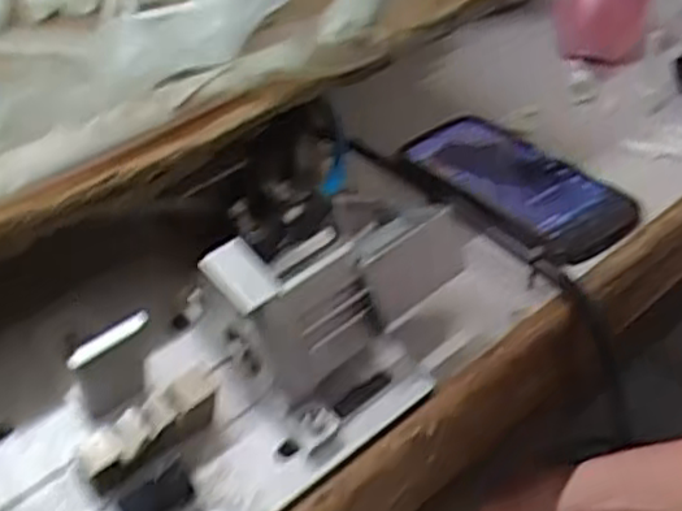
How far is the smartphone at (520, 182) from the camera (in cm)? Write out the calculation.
Opposite edges: (440, 125), (618, 241)
Real size parallel to the image plane ≈ 14.9 cm
Apparent size = sqrt((618 - 440)^2 + (241 - 125)^2) = 212 px
Focal length ≈ 870 px
Depth = focal length * real size / apparent size = 870 * 14.9 / 212 = 61.1 cm
